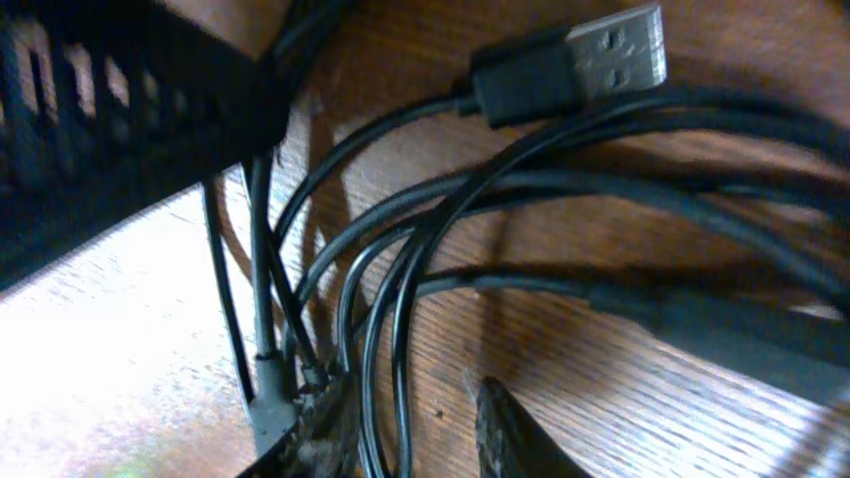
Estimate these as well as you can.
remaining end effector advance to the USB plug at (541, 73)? approx. 0.8 cm
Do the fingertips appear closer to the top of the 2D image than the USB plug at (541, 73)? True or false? false
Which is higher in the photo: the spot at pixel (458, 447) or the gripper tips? the gripper tips
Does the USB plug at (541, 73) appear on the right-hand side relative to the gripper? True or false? true
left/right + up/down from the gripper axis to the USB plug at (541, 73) right 2.1 cm and up 6.6 cm
